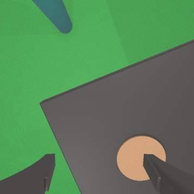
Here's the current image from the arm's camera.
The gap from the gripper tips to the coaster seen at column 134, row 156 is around 0.223 m.
